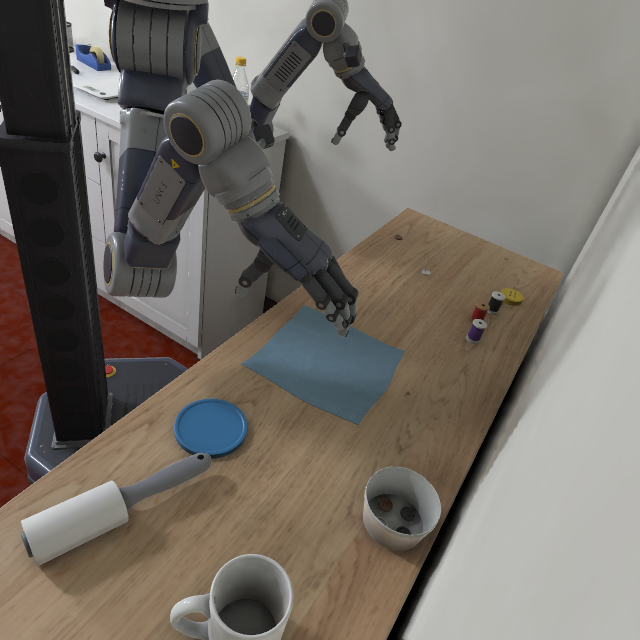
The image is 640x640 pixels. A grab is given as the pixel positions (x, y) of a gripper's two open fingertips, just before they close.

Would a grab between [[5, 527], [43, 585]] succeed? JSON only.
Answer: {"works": false, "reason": "slips"}

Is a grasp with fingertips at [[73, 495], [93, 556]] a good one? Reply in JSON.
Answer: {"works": true}

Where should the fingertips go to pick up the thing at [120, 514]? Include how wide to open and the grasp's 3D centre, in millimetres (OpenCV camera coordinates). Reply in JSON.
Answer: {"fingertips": [[62, 499], [87, 558]], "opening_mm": 84, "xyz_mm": [-279, 236, 601]}

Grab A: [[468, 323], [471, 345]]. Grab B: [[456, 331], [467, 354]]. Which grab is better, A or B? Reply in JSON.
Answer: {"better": "A", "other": "misses"}

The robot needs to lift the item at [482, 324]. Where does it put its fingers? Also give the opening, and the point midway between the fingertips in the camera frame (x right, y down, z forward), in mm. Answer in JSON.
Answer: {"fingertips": [[463, 333], [486, 336]], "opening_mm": 47, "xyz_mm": [305, 30, 1043]}

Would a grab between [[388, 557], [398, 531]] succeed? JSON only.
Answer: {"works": true}

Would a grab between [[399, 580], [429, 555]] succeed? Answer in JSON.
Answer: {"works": false, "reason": "slips"}

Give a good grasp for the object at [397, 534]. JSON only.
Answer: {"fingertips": [[357, 511], [418, 556]]}

